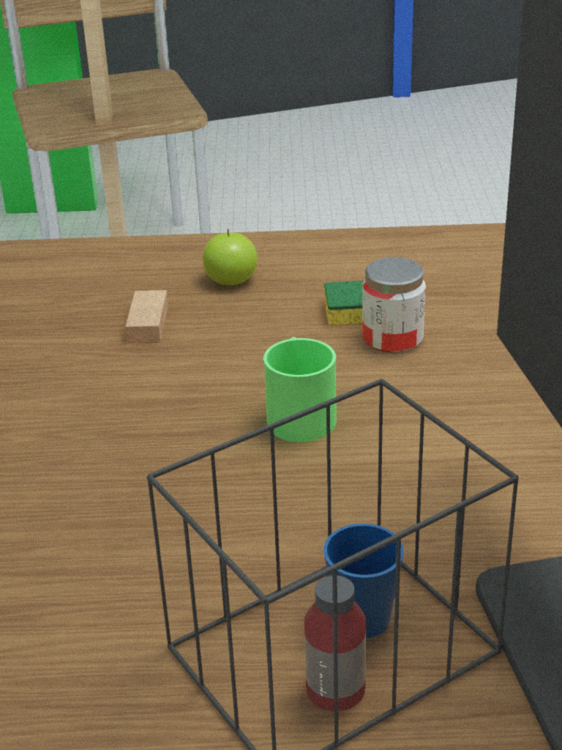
Q: What would you say the width of the box at [146, 316] is? Answer in a sentence.
A: The real-world width of the box at [146, 316] is close to 0.046m.
Q: Can I get the width of the jar? Answer in a sentence.
A: To fit around the jar, the fingers should spread 0.071m.
Q: what depth is the cup at [372, 587] at
Answer in a sentence.
A: From the lens, the cup at [372, 587] is about 0.936m away.
